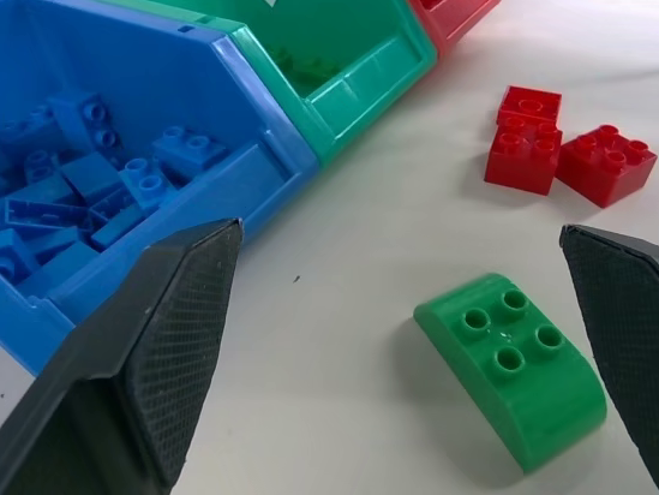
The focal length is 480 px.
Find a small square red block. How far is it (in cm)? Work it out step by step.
Pixel: (531, 105)
Endpoints: (501, 103), (558, 107)
Size in pixels = √((558 - 501)² + (107 - 103)²) = 57 px
Actual size ≈ 3.1 cm
Depth = focal length × actual size / size in pixels = 480 × 3.1 / 57 = 26.1 cm
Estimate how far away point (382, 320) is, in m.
0.179
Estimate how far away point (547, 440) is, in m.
0.131
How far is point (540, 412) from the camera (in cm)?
13.1
